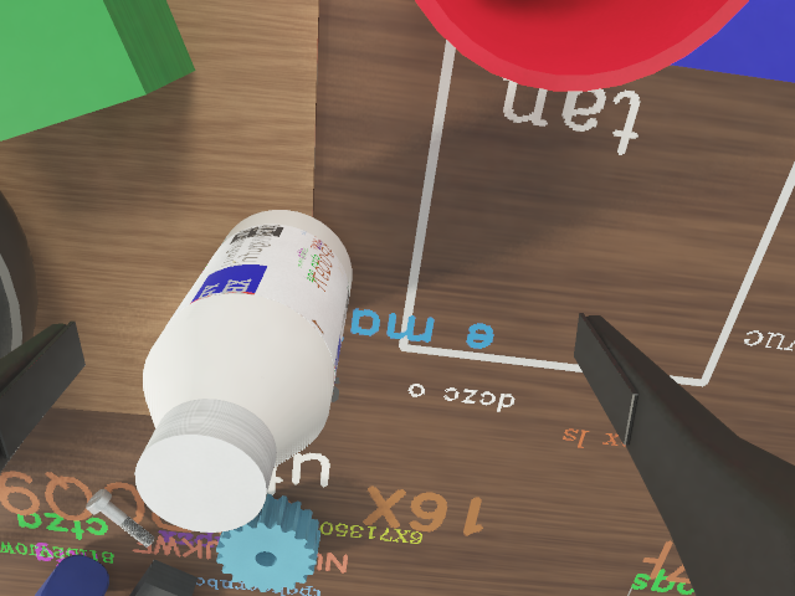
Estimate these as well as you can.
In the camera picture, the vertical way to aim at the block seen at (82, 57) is up.
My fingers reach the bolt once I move twelve centimetres left, sixteen centimetres down and thirteen centimetres forward.
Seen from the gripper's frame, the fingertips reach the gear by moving four centimetres left, seventeen centimetres down and eleven centimetres forward.
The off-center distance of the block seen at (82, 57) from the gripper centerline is seven centimetres left.
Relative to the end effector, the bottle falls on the left.
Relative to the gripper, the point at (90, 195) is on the left.
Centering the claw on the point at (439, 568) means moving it four centimetres right and twenty centimetres down.
